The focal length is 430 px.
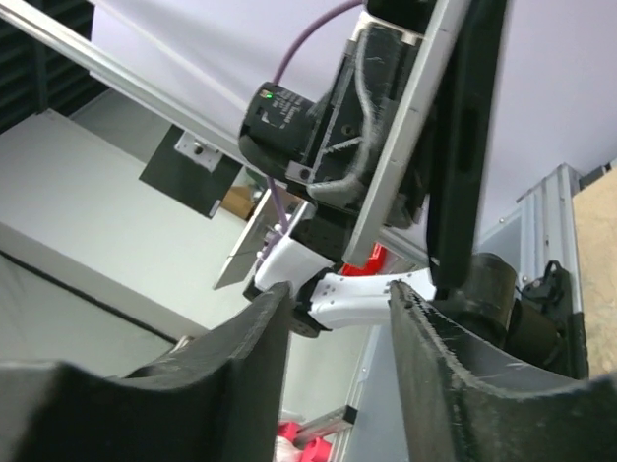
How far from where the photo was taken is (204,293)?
8.979 feet

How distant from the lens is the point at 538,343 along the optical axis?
0.422 metres

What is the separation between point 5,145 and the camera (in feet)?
9.352

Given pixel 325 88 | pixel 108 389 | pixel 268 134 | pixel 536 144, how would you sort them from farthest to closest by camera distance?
pixel 325 88 > pixel 536 144 > pixel 268 134 > pixel 108 389

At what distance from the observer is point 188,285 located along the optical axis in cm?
273.4

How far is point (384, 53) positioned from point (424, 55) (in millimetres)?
98

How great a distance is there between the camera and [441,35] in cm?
12.3

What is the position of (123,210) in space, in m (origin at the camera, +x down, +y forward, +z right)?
(-0.129, 2.864, -1.193)

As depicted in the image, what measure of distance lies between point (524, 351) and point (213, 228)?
2.723m

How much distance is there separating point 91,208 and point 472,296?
2.856m

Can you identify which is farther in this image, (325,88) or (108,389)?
(325,88)

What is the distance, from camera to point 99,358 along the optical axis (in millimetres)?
2623

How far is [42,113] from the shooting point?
3060 millimetres

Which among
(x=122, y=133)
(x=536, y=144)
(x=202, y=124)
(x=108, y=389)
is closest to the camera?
(x=108, y=389)

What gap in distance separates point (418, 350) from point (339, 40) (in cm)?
63.3

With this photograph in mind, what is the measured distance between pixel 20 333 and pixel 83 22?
6.444 ft

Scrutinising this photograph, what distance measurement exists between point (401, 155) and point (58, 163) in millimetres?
3250

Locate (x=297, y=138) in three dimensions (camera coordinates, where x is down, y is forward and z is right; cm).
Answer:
(-6.7, 31.0, -0.7)

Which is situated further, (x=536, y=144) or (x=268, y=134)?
(x=536, y=144)

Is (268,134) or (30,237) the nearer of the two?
(268,134)

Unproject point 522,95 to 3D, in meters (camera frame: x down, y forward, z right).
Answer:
(-0.189, 0.576, 0.299)

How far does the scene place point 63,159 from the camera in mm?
2925

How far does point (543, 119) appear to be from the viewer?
584 millimetres
